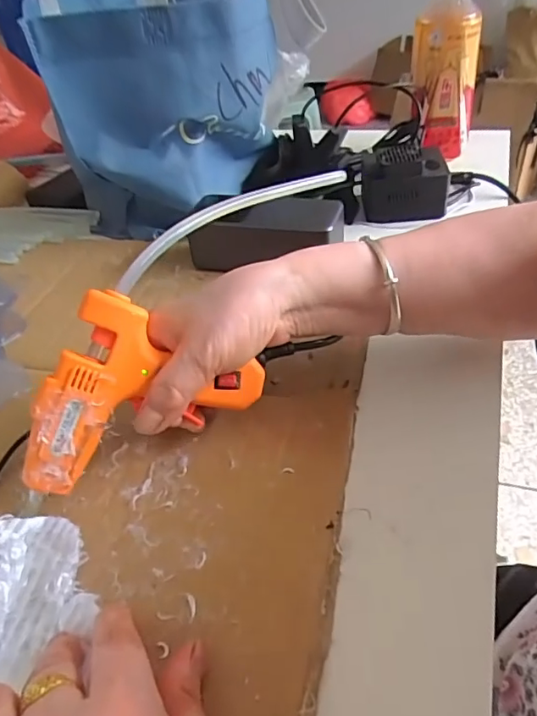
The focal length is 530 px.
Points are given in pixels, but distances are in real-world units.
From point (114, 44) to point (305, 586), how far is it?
16.41 inches

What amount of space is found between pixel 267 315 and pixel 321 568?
13.5 centimetres

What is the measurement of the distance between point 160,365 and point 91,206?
36.0 centimetres

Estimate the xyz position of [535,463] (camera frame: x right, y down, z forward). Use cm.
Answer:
(62.3, 24.6, 122.6)

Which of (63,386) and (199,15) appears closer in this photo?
(63,386)

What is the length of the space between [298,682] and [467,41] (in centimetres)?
58.7

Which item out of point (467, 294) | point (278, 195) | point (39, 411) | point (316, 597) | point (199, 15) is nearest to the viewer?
point (316, 597)

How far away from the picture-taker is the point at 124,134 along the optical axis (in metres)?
0.477

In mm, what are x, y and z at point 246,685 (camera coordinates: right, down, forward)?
(-9, 139, 223)

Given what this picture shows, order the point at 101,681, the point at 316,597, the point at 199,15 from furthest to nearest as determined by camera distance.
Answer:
the point at 199,15 > the point at 316,597 > the point at 101,681

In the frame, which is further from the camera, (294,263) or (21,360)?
(21,360)

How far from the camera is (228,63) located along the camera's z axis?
448 mm

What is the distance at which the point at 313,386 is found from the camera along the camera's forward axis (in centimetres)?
35.5

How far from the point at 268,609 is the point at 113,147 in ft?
1.360

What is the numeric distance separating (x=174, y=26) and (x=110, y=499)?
36.4 centimetres

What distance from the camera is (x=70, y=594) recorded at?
25.8 cm

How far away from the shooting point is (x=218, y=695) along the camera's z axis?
8.65 inches

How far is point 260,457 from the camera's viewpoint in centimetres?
31.3

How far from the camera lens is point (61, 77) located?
432mm

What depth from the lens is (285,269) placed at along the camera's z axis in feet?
0.963

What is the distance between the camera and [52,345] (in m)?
0.417

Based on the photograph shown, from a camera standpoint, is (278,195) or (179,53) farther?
(179,53)

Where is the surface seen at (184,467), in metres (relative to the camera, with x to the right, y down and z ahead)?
(-0.050, 0.065, 0.312)
